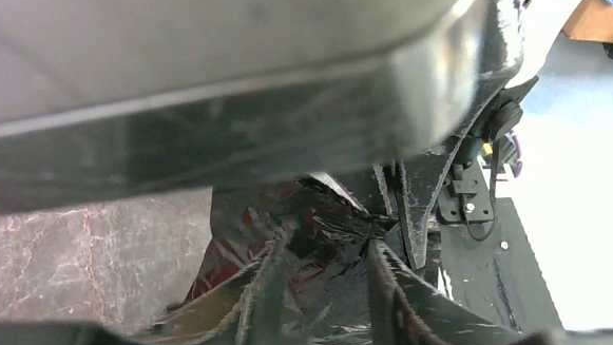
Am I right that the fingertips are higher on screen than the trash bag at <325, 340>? yes
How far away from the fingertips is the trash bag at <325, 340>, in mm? 55 mm
